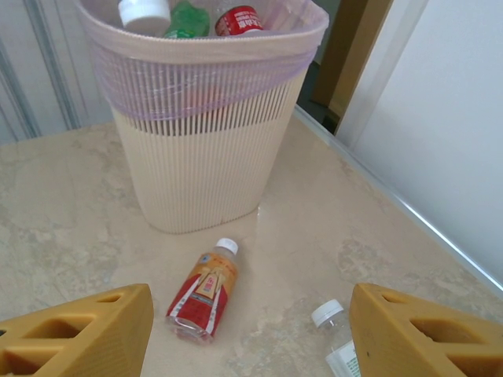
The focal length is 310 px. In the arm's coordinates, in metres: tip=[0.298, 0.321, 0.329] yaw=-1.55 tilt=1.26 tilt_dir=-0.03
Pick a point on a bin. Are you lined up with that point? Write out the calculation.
Bin: pixel (204, 157)
Where the gripper would land if lowered straight down: below the picture
Gap right in the picture ≈ -0.033 m
Gap up in the picture ≈ 0.229 m
Picture right, in the arm's axes = (cos(yaw), sin(yaw)) = (cos(-1.55), sin(-1.55)) = (0.021, -1.000)
Picture up, in the arm's axes = (-sin(yaw), cos(yaw)) = (1.000, 0.021)
Move = gap right × picture right + gap up × picture up = -0.033 × (0.021, -1.000) + 0.229 × (1.000, 0.021) = (0.228, 0.038) m
Goal = tip + move = (0.298, 0.321) + (0.228, 0.038) = (0.526, 0.359) m
Length of the move = √(0.228² + 0.038²) = 0.231 m
Lined up (within 0.02 m)? 0.231 ≥ 0.02, so no
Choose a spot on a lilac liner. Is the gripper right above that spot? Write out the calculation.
Lilac liner: pixel (196, 75)
Where the gripper would land if lowered straight down: below the picture
Gap right in the picture ≈ -0.044 m
Gap up in the picture ≈ 0.210 m
Picture right, in the arm's axes = (cos(yaw), sin(yaw)) = (cos(-1.55), sin(-1.55)) = (0.021, -1.000)
Picture up, in the arm's axes = (-sin(yaw), cos(yaw)) = (1.000, 0.021)
Move = gap right × picture right + gap up × picture up = -0.044 × (0.021, -1.000) + 0.210 × (1.000, 0.021) = (0.209, 0.048) m
Goal = tip + move = (0.298, 0.321) + (0.209, 0.048) = (0.507, 0.369) m
Length of the move = √(0.209² + 0.048²) = 0.214 m
Lined up (within 0.02 m)? 0.214 ≥ 0.02, so no
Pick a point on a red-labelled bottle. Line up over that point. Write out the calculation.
Red-labelled bottle: pixel (237, 20)
Where the gripper would land if lowered straight down: below the picture
Gap right in the picture ≈ -0.015 m
Gap up in the picture ≈ 0.400 m
Picture right, in the arm's axes = (cos(yaw), sin(yaw)) = (cos(-1.55), sin(-1.55)) = (0.021, -1.000)
Picture up, in the arm's axes = (-sin(yaw), cos(yaw)) = (1.000, 0.021)
Move = gap right × picture right + gap up × picture up = -0.015 × (0.021, -1.000) + 0.400 × (1.000, 0.021) = (0.400, 0.023) m
Goal = tip + move = (0.298, 0.321) + (0.400, 0.023) = (0.698, 0.344) m
Length of the move = √(0.400² + 0.023²) = 0.401 m
Lined up already (within 0.02 m)? 0.401 ≥ 0.02, so no
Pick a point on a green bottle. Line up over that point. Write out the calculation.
Green bottle: pixel (185, 20)
Where the gripper would land if lowered straight down: below the picture
Gap right in the picture ≈ -0.084 m
Gap up in the picture ≈ 0.411 m
Picture right, in the arm's axes = (cos(yaw), sin(yaw)) = (cos(-1.55), sin(-1.55)) = (0.021, -1.000)
Picture up, in the arm's axes = (-sin(yaw), cos(yaw)) = (1.000, 0.021)
Move = gap right × picture right + gap up × picture up = -0.084 × (0.021, -1.000) + 0.411 × (1.000, 0.021) = (0.409, 0.093) m
Goal = tip + move = (0.298, 0.321) + (0.409, 0.093) = (0.707, 0.414) m
Length of the move = √(0.409² + 0.093²) = 0.419 m
Lined up already (within 0.02 m)? 0.419 ≥ 0.02, so no
